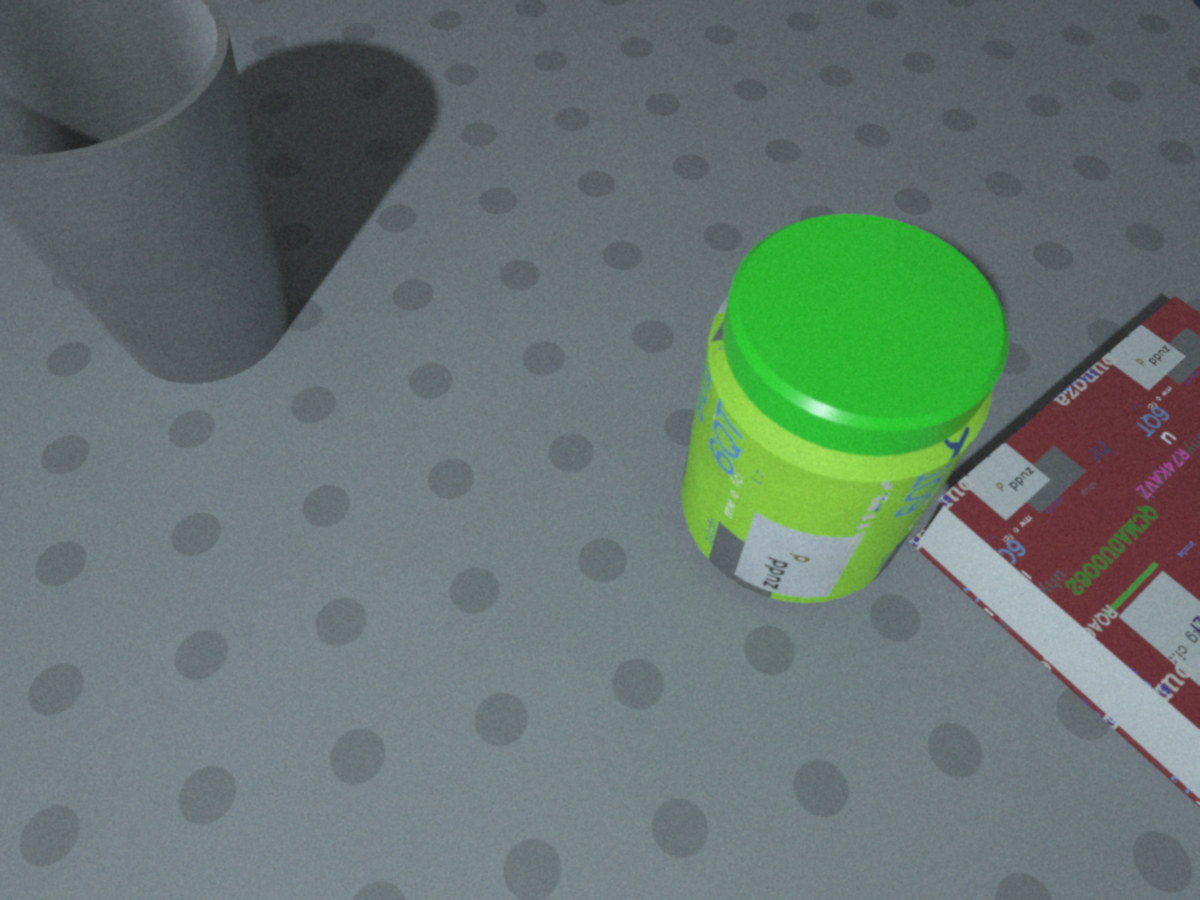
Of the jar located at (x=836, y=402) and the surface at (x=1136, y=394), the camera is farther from the surface at (x=1136, y=394).
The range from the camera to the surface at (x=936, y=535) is 11.4 inches.
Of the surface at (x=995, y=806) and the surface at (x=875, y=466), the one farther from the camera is the surface at (x=995, y=806).
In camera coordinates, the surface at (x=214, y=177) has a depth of 10.3 inches.
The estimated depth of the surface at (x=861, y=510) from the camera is 9.1 inches.
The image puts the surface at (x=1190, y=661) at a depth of 9.9 inches.
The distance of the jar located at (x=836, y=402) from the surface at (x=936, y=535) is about 4.1 inches.
